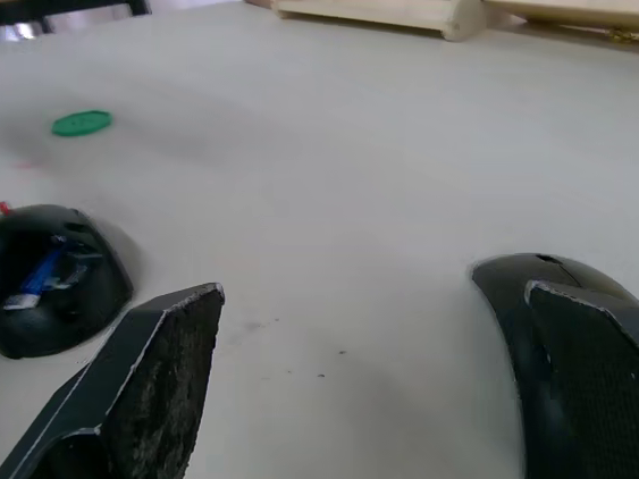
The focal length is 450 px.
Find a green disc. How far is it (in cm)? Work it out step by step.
Location: (82, 122)
Edge pixels: (51, 128), (112, 118)
Size in the image = sqrt((112 - 51)^2 + (128 - 118)^2) = 62 px
True size: about 5.0 cm
Distance from the camera = focal length * true size / size in the image = 450 * 5.0 / 62 = 36.3 cm
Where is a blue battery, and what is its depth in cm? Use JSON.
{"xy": [40, 274], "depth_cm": 18.0}
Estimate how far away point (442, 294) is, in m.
0.190
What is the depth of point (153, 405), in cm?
6.5
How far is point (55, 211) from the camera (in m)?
0.206
